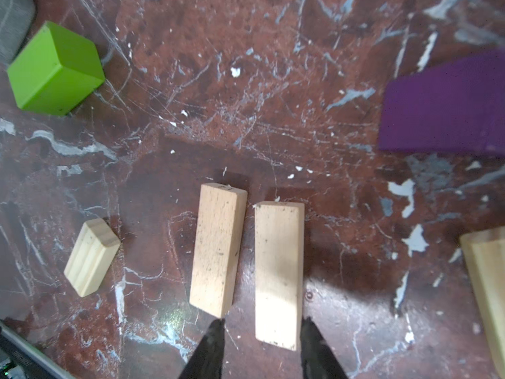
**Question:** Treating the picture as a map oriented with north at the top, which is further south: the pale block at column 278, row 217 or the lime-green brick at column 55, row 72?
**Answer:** the pale block

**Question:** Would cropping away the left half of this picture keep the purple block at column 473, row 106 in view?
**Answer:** yes

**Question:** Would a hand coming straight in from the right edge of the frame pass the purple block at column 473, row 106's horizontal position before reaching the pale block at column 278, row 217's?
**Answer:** yes

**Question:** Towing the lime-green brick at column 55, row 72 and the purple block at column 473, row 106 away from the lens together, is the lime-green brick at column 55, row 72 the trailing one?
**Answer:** no

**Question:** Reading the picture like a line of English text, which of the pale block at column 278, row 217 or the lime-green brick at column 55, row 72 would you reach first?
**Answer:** the lime-green brick

